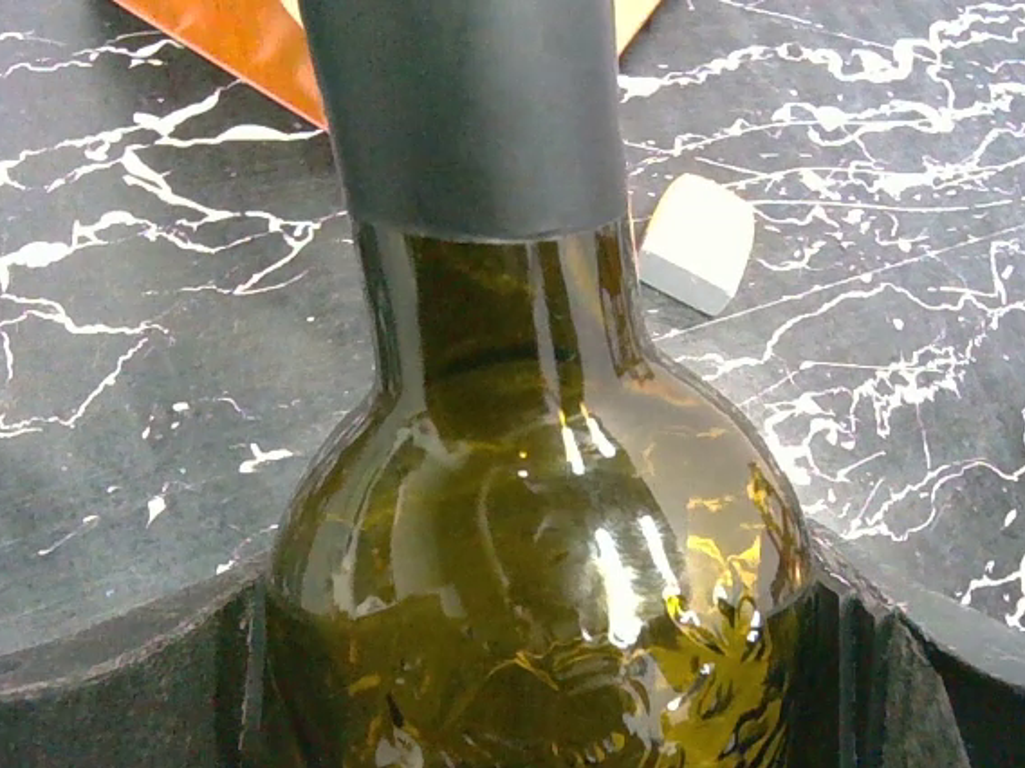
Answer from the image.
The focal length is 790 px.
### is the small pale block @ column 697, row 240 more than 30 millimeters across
Yes.

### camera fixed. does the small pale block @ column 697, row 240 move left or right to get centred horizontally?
left

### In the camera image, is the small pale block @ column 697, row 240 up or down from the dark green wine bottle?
up

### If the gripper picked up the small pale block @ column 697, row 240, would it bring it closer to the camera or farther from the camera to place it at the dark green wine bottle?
closer

